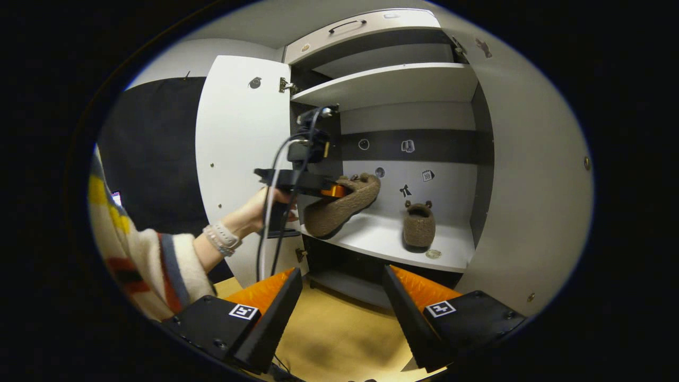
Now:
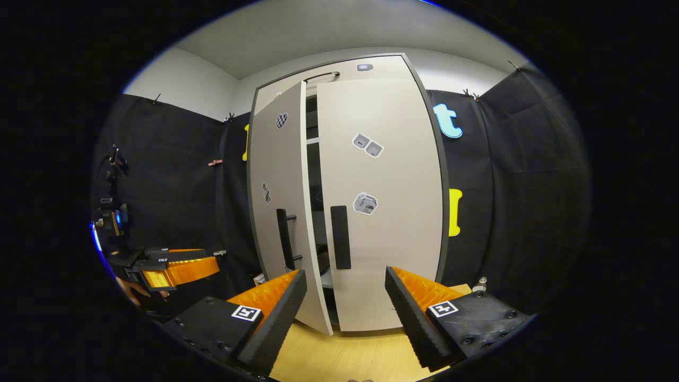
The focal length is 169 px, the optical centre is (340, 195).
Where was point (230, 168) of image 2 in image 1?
hidden
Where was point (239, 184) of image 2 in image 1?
hidden
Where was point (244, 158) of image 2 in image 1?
hidden
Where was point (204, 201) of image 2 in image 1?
hidden
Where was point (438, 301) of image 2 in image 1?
on the gripper
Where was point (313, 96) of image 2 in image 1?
[342, 39]
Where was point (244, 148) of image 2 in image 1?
hidden
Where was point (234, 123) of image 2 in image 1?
hidden
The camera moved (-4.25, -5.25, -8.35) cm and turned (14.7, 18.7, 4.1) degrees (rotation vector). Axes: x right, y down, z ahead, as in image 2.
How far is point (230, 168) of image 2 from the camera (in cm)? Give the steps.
Same point in image 1: hidden, so can't triangulate
Depth ≈ 110.2 cm
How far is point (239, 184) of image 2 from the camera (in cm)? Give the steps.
Same point in image 1: hidden, so can't triangulate
Depth ≈ 107.7 cm
